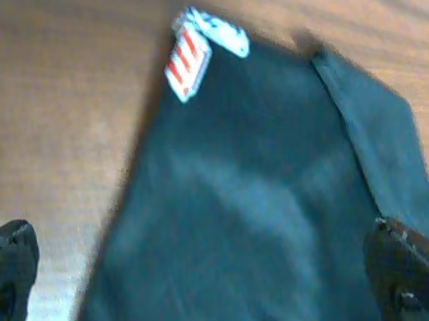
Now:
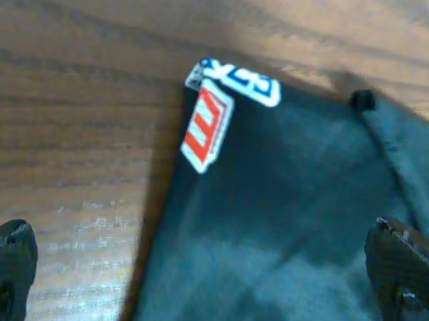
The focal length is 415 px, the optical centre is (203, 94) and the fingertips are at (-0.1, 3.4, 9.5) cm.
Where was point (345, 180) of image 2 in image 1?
[301, 121]
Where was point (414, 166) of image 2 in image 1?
[359, 115]
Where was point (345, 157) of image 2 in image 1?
[302, 103]
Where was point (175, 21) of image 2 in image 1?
out of view
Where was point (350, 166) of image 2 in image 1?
[306, 111]
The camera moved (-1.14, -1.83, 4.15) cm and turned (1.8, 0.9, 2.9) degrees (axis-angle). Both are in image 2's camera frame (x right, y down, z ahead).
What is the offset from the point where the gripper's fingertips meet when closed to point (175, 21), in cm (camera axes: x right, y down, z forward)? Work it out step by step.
Same point in image 1: out of view, so can't triangulate
Depth ≈ 14.5 cm
Right of the camera = (x - centre x) × depth / focal length = (175 - 203) × 14.5 / 415 = -1.0 cm
Down from the camera = (y - centre y) × depth / focal length = (21 - 94) × 14.5 / 415 = -2.6 cm
Offset = (right, down, depth) - fingertips = (-1.0, -2.6, 14.5) - (-0.1, 3.4, 9.5) = (-0.9, -6.0, 5.0) cm
Would the fingertips close on that exact spot? no
